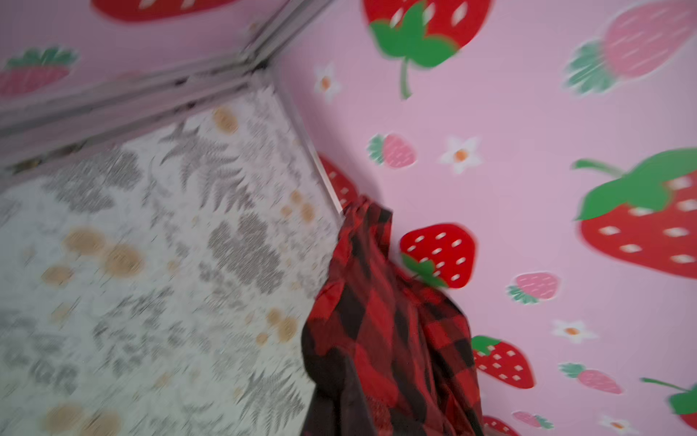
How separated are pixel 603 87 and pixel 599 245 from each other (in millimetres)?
199

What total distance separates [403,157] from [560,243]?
254mm

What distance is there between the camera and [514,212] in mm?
354

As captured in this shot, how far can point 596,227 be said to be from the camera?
31.4 cm

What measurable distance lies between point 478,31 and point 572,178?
0.641 feet

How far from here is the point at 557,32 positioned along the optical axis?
22.4cm

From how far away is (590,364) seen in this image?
467mm

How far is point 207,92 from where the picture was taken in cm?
36.9

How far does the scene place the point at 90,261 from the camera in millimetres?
274

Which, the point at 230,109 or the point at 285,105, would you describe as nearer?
the point at 230,109

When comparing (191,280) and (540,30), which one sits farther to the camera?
(191,280)

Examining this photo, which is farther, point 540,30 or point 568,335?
point 568,335

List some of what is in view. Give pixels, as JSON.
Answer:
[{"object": "shirt", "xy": [385, 331]}]

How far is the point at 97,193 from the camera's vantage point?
0.918ft

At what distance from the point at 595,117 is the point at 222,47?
1.596ft

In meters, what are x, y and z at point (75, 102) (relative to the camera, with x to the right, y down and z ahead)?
(-0.292, -0.131, 0.270)

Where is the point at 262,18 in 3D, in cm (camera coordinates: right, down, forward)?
(-11.0, -28.1, 35.0)

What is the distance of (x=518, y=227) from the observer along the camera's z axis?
1.207ft
